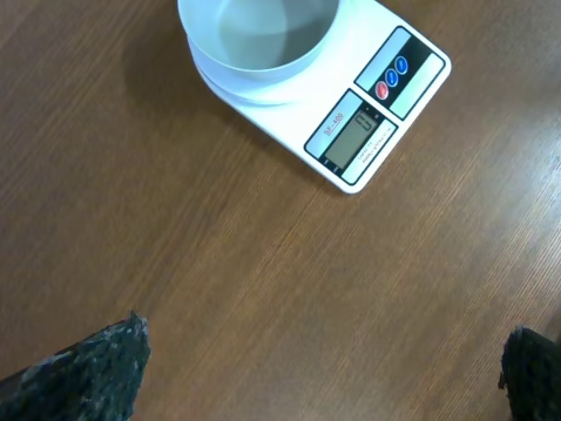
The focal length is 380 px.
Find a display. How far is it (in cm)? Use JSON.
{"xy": [360, 127], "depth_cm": 33.2}
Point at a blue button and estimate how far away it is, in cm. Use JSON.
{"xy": [403, 65], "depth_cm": 33.6}
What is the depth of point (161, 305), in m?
0.339
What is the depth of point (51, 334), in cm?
33.9
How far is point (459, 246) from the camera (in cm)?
33.8
